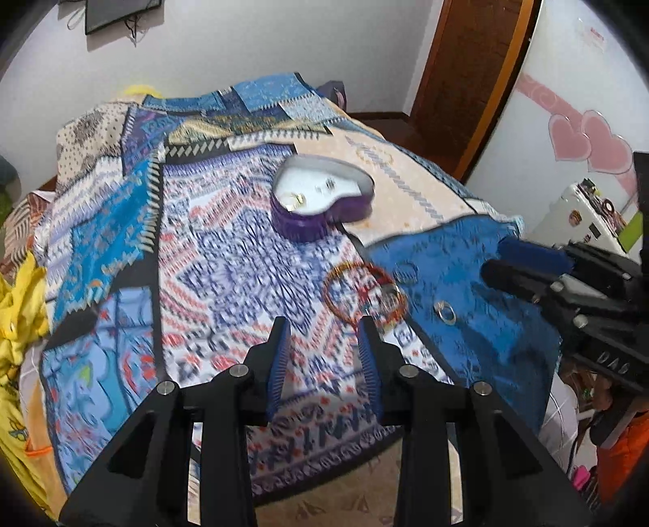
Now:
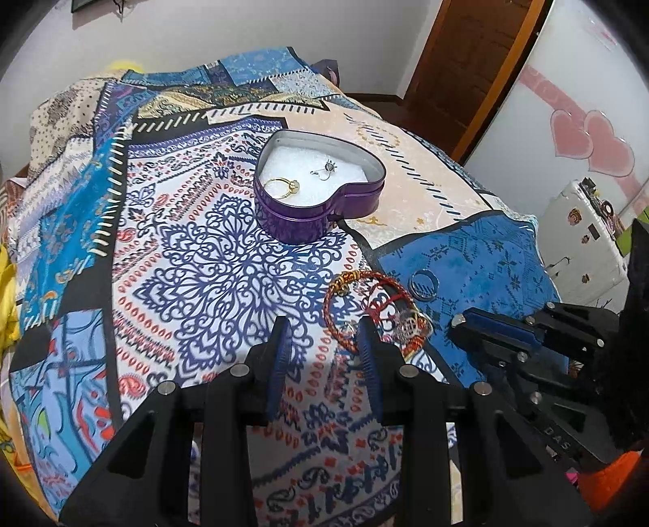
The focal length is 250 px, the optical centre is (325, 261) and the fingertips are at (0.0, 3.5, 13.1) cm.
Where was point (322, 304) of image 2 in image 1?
[323, 286]
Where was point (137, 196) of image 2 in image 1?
[173, 208]
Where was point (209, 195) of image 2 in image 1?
[234, 207]
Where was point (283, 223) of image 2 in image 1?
[293, 228]
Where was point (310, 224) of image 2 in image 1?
[314, 228]
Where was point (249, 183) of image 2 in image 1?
[266, 198]
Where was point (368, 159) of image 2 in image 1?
[362, 176]
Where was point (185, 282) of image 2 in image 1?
[217, 271]
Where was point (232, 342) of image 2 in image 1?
[255, 311]
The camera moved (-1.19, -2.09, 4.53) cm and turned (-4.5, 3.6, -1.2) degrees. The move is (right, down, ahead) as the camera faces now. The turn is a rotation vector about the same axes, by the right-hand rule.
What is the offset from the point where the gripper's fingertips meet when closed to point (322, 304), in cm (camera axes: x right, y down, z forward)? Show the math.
In image 1: (323, 286)
Lens distortion: small
Without the rotation = (323, 286) rotated by (4.5, -3.6, 1.2) degrees = (307, 266)
Shift in y = 266 - 304 = -38 px
Pixels from centre = 266 - 261 = 5 px
Depth = (focal length × move down - pixels from centre × move ahead) / shift = (250 × (-2.09) - 5 × 4.53) / (-38) = (-522.5 - 22.65) / (-38) = -545.15 / (-38) = 14.3 cm
Right of the camera = (x - centre x) × depth / focal length = (322 - 325) × 14.3 / 250 = -0.2 cm
Down from the camera = (y - centre y) × depth / focal length = (304 - 261) × 14.3 / 250 = 2.5 cm
Offset = (right, down, depth) - fingertips = (-0.2, 2.5, 14.3) - (0.0, 3.5, 13.1) = (-0.2, -1.0, 1.2) cm
Would closing now pinch that exact spot? maybe
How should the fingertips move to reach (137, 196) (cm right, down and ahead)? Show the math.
In image 1: (173, 208)
Lens distortion: too large to triangulate
Depth by eye ≈ 16.0 cm
Right of the camera ≈ -15.7 cm
Down from the camera ≈ -5.5 cm
Offset = (right, down, depth) - fingertips = (-15.7, -5.5, 16.0) - (0.0, 3.5, 13.1) = (-15.7, -9.0, 2.9) cm
Would closing now pinch that exact spot? no
